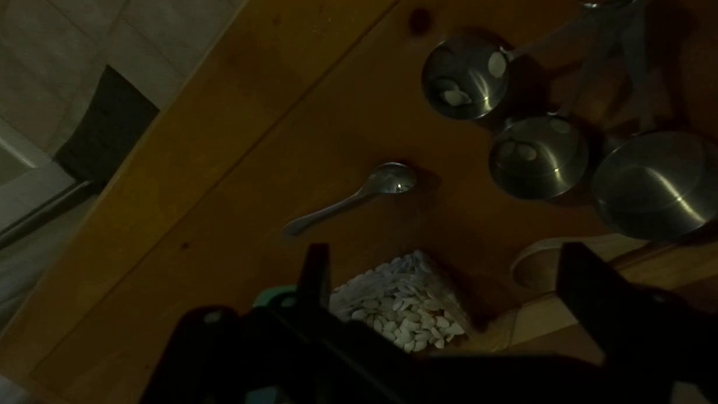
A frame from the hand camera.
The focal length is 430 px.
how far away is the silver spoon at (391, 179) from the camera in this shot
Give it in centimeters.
38.1
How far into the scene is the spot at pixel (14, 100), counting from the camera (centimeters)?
162.4
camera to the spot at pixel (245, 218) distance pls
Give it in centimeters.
47.2
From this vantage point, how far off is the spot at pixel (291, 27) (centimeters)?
34.0
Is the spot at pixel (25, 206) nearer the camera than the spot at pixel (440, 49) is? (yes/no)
No
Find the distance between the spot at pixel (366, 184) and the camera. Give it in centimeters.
40.6
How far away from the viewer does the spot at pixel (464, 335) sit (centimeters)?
46.5
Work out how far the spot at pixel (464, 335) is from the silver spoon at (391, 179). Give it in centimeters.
20.5
